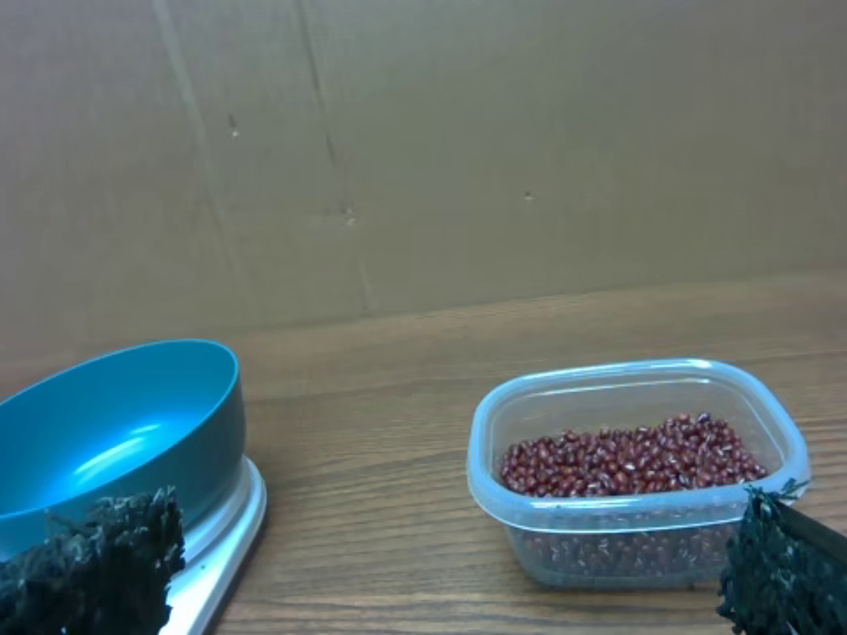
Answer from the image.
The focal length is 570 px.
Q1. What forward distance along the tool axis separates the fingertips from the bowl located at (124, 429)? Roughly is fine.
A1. 257 millimetres

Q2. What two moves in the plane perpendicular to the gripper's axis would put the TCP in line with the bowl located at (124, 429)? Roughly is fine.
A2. left 240 millimetres / down 169 millimetres

